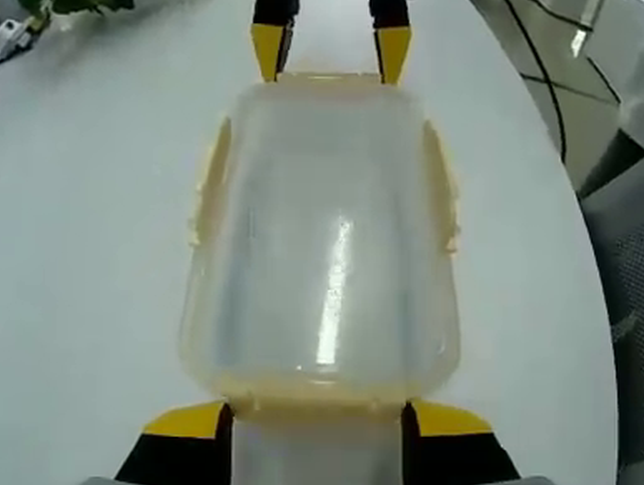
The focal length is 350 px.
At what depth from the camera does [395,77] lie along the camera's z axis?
0.20 m

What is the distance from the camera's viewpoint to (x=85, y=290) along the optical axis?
0.21 m

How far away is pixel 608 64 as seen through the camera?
1767 mm

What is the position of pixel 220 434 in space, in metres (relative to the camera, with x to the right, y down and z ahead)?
(-0.030, 0.055, 0.088)

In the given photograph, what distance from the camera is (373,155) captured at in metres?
0.23

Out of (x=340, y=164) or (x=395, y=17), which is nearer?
(x=395, y=17)

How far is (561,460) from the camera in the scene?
5.90 inches

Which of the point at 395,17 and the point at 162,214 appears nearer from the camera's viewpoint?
the point at 395,17

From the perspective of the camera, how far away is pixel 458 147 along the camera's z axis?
272 mm

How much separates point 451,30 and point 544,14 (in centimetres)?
322.1

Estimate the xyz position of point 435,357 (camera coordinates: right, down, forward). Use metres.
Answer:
(0.062, 0.064, 0.182)

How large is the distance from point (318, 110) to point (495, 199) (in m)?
0.15

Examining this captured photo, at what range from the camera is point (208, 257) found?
0.672 feet

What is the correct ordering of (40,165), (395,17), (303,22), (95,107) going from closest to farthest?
(395,17)
(40,165)
(95,107)
(303,22)

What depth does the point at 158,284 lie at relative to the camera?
21.5 centimetres

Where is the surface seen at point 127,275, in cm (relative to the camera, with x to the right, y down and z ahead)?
(-13.5, 2.3, 21.8)

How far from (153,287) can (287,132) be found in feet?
0.46

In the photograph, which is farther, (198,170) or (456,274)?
(198,170)

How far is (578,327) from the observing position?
19.3cm

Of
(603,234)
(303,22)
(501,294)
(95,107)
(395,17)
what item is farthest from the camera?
(303,22)

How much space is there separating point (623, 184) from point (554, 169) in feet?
0.23

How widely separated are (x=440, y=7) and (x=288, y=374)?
52.8cm
